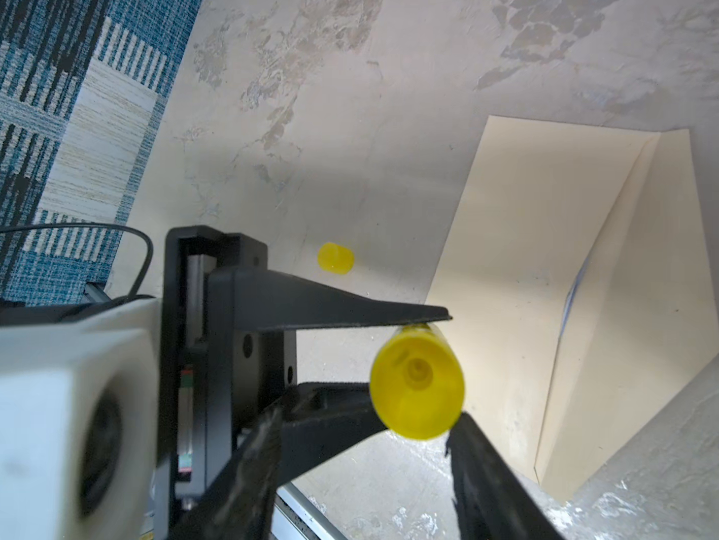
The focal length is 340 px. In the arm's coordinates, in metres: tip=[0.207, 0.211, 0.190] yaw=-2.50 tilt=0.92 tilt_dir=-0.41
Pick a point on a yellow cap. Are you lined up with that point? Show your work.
Yellow cap: pixel (416, 373)
Spot straight below the gripper: (501, 385)
Gap right in the image ≈ 0.018 m, after correcting for the viewing angle (in raw pixels, the point is left of the landing spot)
Gap up in the image ≈ 0.016 m
Image right, in the arm's axes = (cos(yaw), sin(yaw)) = (cos(-2.50), sin(-2.50)) = (-0.801, -0.598)
Image up, in the arm's axes = (-sin(yaw), cos(yaw)) = (0.598, -0.801)
Move = gap right × image right + gap up × image up = 0.018 × (-0.801, -0.598) + 0.016 × (0.598, -0.801) = (-0.005, -0.024) m
New position = tip + move = (0.207, 0.211) + (-0.005, -0.024) = (0.202, 0.187) m
Length of the move = √((-0.005)² + (-0.024)²) = 0.025 m
Lined up (within 0.02 m)? 0.025 ≥ 0.02, so no
